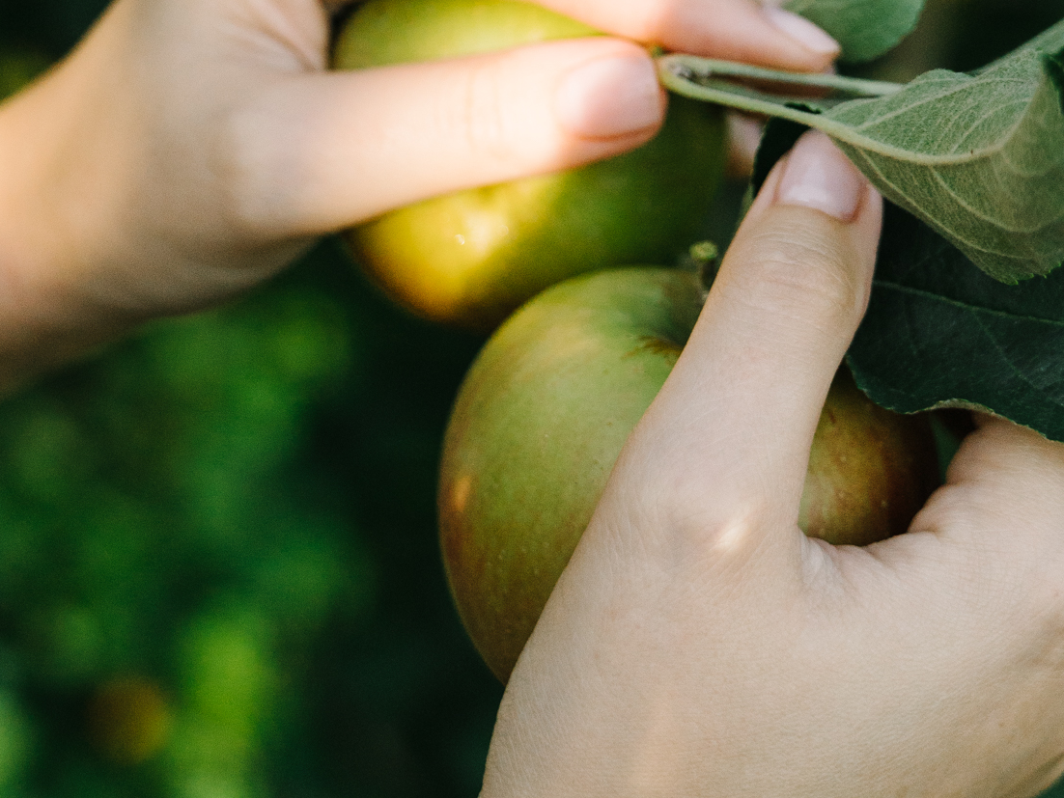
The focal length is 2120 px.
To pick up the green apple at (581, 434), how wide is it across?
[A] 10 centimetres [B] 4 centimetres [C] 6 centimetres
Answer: [C] 6 centimetres
